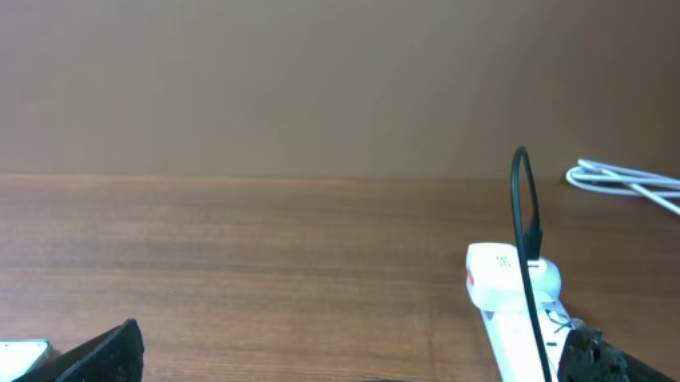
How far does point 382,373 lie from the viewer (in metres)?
0.321

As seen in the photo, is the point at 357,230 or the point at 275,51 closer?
the point at 357,230

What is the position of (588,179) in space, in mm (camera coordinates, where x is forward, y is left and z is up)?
(611, -359, 16)

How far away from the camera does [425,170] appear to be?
0.637 meters

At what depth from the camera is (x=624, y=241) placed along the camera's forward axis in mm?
483

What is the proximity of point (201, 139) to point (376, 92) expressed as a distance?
0.852 feet

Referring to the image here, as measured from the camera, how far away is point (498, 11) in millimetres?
539

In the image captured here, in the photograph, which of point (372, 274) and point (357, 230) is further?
point (357, 230)

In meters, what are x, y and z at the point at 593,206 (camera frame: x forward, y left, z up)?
(0.561, -0.337, -0.020)

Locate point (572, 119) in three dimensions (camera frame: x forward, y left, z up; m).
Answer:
(0.595, -0.326, 0.100)

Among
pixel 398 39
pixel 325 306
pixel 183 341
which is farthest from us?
pixel 398 39

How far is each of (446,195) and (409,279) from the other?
0.204 m

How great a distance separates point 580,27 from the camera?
542 mm

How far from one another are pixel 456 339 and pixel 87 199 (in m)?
0.503

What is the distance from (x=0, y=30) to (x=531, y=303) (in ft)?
2.308

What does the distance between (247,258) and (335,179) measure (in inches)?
8.71

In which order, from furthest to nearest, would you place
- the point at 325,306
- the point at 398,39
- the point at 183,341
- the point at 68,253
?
1. the point at 398,39
2. the point at 68,253
3. the point at 325,306
4. the point at 183,341

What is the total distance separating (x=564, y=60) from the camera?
0.562 m

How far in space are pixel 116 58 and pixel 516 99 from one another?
0.543 meters

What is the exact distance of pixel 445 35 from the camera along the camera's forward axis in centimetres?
55.5

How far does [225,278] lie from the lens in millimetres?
426

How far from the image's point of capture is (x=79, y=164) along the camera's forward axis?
65.5 cm

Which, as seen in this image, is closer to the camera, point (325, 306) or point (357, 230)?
point (325, 306)
